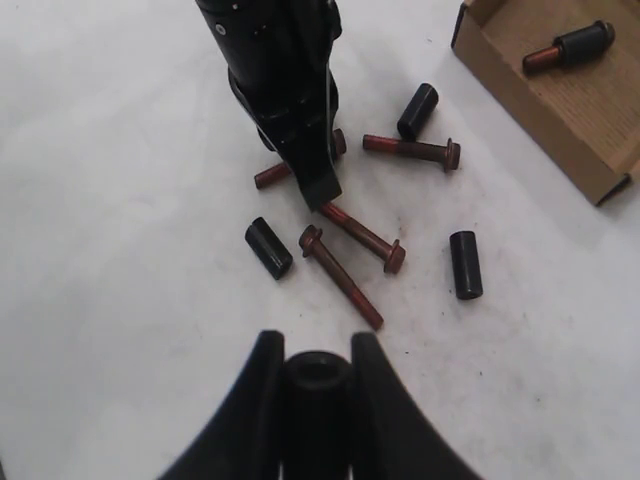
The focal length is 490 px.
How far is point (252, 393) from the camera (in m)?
0.09
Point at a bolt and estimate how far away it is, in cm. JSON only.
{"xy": [310, 242], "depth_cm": 30.1}
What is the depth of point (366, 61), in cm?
34.8
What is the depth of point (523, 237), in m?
0.30
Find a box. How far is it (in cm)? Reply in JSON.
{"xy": [578, 110], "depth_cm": 32.8}
